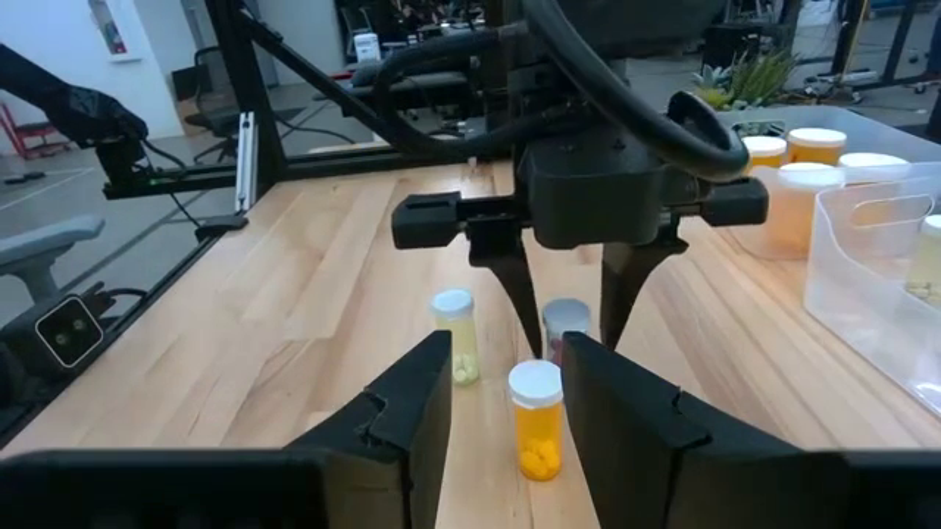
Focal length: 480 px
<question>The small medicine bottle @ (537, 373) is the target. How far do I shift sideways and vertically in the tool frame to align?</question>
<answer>right by 2.2 cm / down by 7.2 cm</answer>
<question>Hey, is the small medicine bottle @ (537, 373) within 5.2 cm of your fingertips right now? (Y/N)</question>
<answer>N</answer>
